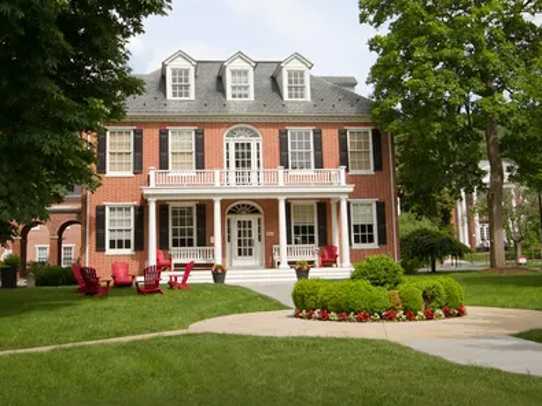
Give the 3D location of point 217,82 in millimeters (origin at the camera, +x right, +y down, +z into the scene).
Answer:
(-2622, -5863, 27817)

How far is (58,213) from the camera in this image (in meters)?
32.1

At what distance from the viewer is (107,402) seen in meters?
5.04

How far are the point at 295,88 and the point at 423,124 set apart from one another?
22.6ft

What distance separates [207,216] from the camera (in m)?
25.5

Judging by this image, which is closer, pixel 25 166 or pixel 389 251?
pixel 25 166

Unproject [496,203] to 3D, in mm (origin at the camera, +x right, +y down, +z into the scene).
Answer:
(9396, 28, 24408)

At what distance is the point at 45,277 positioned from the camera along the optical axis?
2396 cm

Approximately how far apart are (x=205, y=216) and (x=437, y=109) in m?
10.7

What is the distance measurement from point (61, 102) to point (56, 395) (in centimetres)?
758

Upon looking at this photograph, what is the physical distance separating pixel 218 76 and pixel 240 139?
4.04 meters

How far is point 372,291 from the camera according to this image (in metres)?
11.0

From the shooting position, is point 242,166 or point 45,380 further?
point 242,166

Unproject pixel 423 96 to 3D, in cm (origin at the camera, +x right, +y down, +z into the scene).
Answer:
(608, -426, 2318)

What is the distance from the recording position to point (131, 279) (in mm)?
18334

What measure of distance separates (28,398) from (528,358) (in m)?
5.57

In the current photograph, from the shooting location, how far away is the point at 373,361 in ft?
21.7

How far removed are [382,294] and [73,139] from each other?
7.03m

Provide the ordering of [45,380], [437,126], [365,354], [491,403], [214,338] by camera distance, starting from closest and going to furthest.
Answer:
1. [491,403]
2. [45,380]
3. [365,354]
4. [214,338]
5. [437,126]

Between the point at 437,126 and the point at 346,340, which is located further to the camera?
the point at 437,126

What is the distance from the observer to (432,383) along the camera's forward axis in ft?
18.2

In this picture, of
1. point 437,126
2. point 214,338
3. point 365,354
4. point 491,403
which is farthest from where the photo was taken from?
point 437,126

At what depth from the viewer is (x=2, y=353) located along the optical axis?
7918mm
